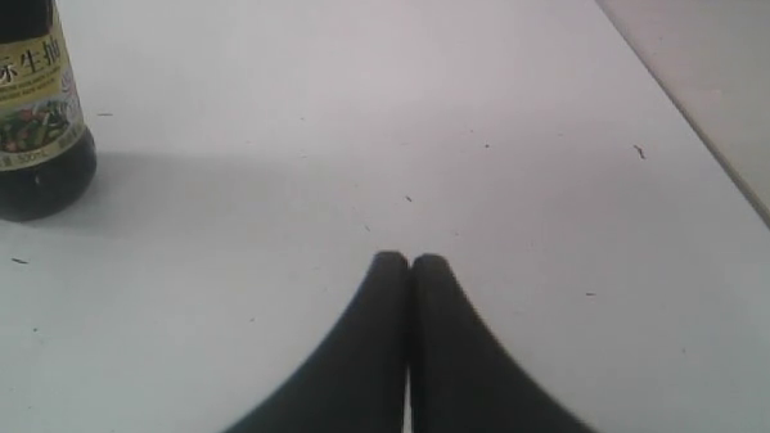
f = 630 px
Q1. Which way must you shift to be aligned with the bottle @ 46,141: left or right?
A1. With the gripper as reference, the bottle @ 46,141 sits to the left.

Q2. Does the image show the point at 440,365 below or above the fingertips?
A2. In the image, the point at 440,365 is below the fingertips.

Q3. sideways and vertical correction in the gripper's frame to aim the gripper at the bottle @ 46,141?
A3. To center the bottle @ 46,141 on the tool axis, the gripper moves 0.177 metres left and 0.044 metres down.

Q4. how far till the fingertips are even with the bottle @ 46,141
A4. In the gripper's forward direction, the gap from the tips to the bottle @ 46,141 measures 0.196 metres.

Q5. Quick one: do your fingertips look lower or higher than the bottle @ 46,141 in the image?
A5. In the image, the fingertips appear lower than the bottle @ 46,141.

